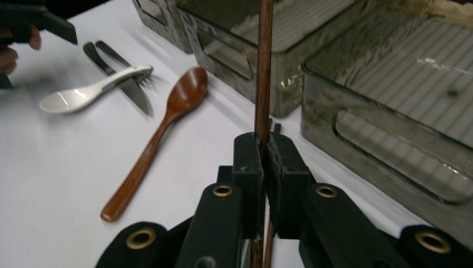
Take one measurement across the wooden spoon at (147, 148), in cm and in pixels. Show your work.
Physical size ~ 17.6 cm
Endpoints: (100, 217), (204, 69)
Size in the image = sqrt((204 - 100)**2 + (217 - 69)**2) = 181 px
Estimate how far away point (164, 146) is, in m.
0.24
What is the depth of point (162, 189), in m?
0.21
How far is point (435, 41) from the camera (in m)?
0.27
